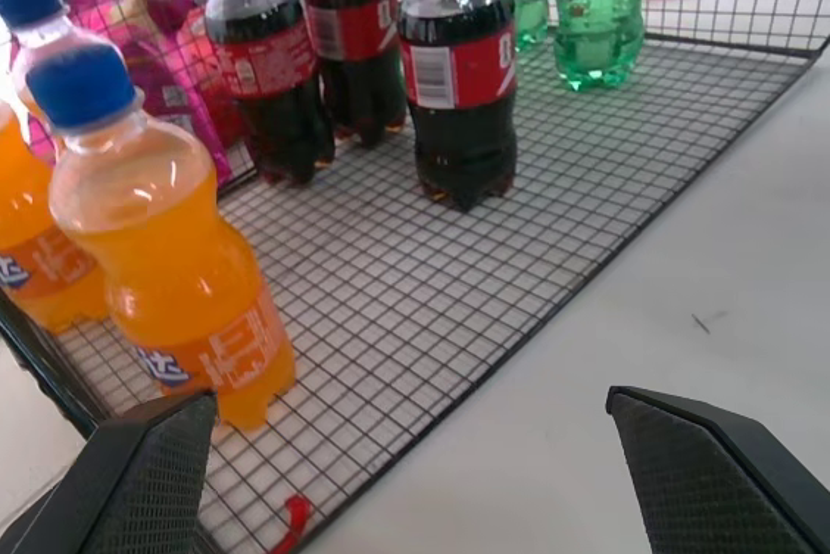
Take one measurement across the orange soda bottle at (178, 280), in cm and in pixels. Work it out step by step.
True span ≈ 16.0 cm
Opposite edges: (63, 51), (252, 428)
Span in the image = √((252 − 63)² + (428 − 51)²) = 422 px
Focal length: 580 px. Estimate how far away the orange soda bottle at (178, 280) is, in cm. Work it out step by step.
Distance = focal length × true span ÷ span in the image = 580 × 16.0 ÷ 422 = 22.0 cm
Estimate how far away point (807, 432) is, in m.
0.206
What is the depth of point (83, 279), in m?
0.328
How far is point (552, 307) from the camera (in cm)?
27.9
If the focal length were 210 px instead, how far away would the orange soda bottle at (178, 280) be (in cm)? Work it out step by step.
Distance = focal length × true span ÷ span in the image = 210 × 16.0 ÷ 422 = 8.0 cm
